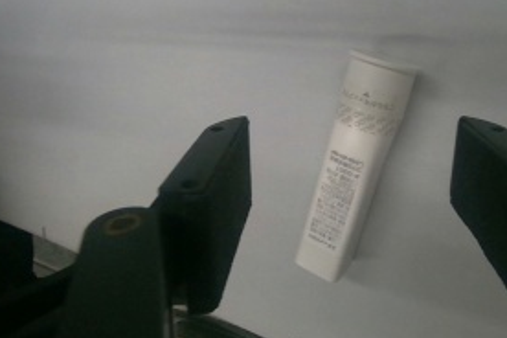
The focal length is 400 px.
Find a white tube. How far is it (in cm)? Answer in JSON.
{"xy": [379, 79], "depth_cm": 13.4}
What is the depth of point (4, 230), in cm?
29.8
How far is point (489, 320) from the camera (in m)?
0.149
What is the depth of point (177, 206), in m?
0.061
